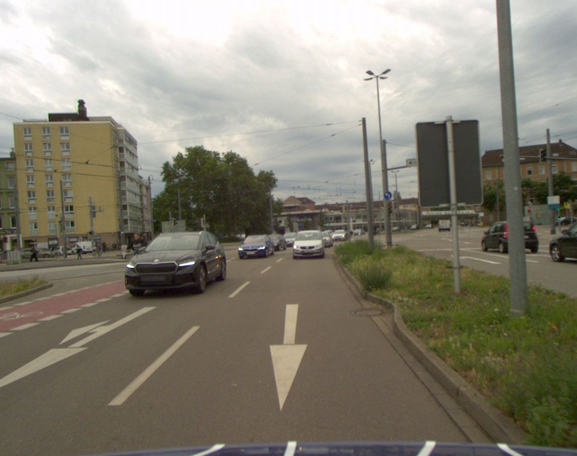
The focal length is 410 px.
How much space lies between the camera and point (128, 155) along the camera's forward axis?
3088 inches

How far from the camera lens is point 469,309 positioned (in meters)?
7.06

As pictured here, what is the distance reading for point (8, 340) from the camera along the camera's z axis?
268 inches

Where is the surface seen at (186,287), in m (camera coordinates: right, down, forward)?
(-2.46, 1.44, 9.88)

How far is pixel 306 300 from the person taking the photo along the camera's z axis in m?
9.62

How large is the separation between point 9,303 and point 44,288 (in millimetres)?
2837

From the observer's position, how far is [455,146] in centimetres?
762

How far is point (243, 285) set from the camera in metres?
12.6

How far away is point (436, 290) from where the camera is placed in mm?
8883

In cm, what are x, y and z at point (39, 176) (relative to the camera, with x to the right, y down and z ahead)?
(-4264, -870, 7098)

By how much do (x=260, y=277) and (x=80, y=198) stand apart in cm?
6726

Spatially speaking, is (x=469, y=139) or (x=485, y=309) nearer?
(x=485, y=309)

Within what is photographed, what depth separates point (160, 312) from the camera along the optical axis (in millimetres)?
8728

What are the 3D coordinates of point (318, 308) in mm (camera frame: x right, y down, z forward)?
(659, 1730, 8749)

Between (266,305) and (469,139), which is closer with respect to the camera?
(469,139)

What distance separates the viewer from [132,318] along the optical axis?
8.15 meters

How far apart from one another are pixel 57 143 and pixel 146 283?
74637 mm

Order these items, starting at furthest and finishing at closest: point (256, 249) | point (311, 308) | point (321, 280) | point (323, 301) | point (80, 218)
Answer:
point (80, 218)
point (256, 249)
point (321, 280)
point (323, 301)
point (311, 308)

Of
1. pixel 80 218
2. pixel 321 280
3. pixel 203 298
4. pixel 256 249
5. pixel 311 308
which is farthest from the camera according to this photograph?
pixel 80 218

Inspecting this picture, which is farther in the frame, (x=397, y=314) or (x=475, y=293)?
(x=475, y=293)

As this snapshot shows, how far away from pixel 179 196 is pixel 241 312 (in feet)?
245

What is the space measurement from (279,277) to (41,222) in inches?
2767

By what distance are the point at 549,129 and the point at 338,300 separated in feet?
134
